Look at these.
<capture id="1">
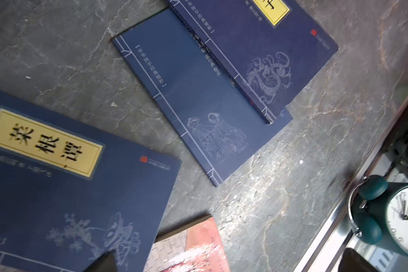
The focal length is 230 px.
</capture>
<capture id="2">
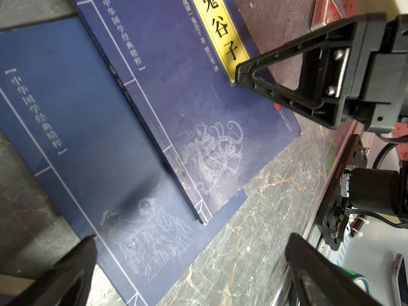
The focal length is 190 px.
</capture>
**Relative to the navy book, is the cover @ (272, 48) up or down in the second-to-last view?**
up

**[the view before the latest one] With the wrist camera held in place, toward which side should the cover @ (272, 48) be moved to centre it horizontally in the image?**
left

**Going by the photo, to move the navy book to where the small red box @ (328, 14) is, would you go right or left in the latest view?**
right

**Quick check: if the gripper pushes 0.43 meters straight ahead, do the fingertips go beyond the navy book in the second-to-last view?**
yes

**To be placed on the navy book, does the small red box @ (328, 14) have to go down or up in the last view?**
down

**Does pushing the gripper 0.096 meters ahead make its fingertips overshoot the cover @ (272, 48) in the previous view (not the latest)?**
no

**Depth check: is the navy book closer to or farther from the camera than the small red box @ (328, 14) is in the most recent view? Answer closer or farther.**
closer

